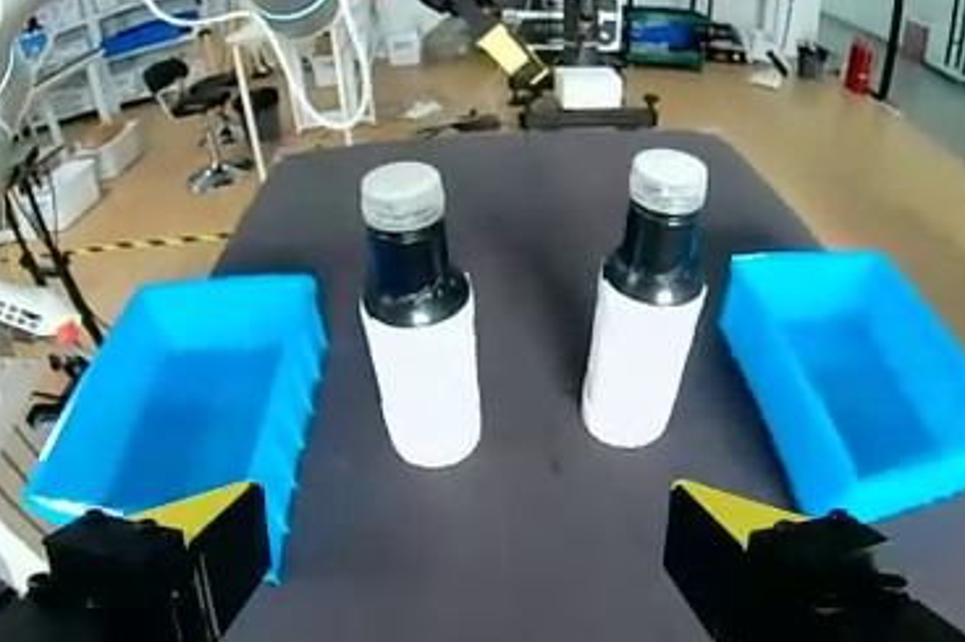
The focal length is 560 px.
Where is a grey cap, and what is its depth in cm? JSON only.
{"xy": [402, 195], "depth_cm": 25.1}
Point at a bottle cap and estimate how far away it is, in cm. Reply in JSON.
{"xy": [669, 182], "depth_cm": 26.0}
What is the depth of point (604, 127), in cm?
253.1
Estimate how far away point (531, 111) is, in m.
2.51
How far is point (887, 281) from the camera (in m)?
0.41
